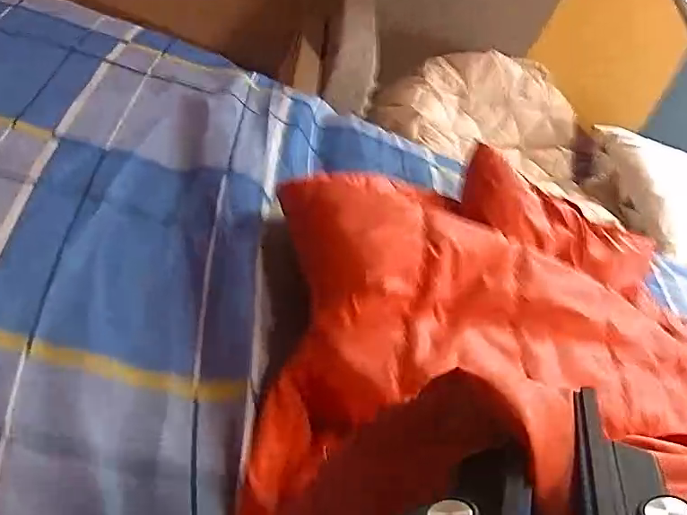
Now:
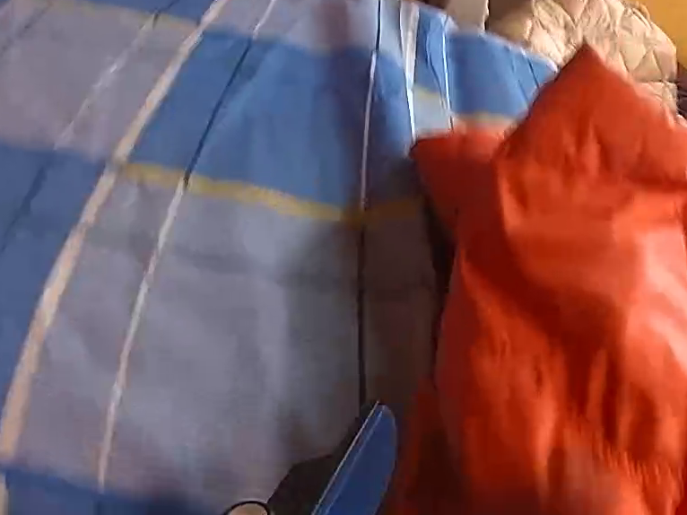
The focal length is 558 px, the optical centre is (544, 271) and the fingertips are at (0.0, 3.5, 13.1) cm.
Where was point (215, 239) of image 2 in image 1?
[59, 417]
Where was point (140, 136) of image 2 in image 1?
out of view
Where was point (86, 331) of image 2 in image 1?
out of view
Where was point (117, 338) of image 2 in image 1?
out of view
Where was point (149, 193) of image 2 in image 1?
out of view
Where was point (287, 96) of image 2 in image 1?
[132, 232]
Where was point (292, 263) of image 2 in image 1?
[129, 446]
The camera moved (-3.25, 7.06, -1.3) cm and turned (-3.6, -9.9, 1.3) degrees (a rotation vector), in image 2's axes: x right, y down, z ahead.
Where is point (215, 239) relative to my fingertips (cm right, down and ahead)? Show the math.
Same point in image 1: (59, 417)
Lens distortion: too large to triangulate
Depth ≈ 21.2 cm
Right of the camera ≈ -14.3 cm
Down from the camera ≈ -1.4 cm
From the fingertips = (right, down, depth) − fingertips = (-14.3, -1.4, 21.2) − (0.0, 3.5, 13.1) = (-14.3, -4.9, 8.1) cm
Between the fingers? no
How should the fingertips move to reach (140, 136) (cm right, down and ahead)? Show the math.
Same point in image 1: out of view, so can't triangulate
Depth ≈ 22.1 cm
Right of the camera ≈ -20.4 cm
Down from the camera ≈ -6.8 cm
From the fingertips = (right, down, depth) − fingertips = (-20.4, -6.8, 22.1) − (0.0, 3.5, 13.1) = (-20.4, -10.3, 9.0) cm
Between the fingers? no
